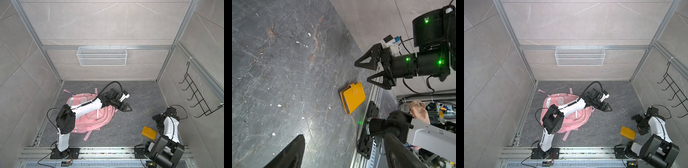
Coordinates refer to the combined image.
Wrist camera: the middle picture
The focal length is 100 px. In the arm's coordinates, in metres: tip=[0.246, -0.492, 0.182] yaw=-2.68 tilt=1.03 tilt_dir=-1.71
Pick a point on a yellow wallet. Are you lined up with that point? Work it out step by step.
Yellow wallet: at (353, 97)
Spot straight below the gripper: (344, 141)
Error right in the picture ≈ 0.179 m
Error up in the picture ≈ 0.084 m
Picture right, in the arm's axes = (cos(yaw), sin(yaw)) = (cos(-2.68), sin(-2.68)) = (-0.895, -0.445)
Picture up, in the arm's axes = (-sin(yaw), cos(yaw)) = (0.445, -0.895)
Move = error right × picture right + error up × picture up = 0.179 × (-0.895, -0.445) + 0.084 × (0.445, -0.895) = (-0.123, -0.155) m
New position = tip + move = (0.246, -0.492) + (-0.123, -0.155) = (0.123, -0.647) m
Distance to move = √((-0.123)² + (-0.155)²) = 0.198 m
Lined up (within 0.02 m)? 0.198 ≥ 0.02, so no
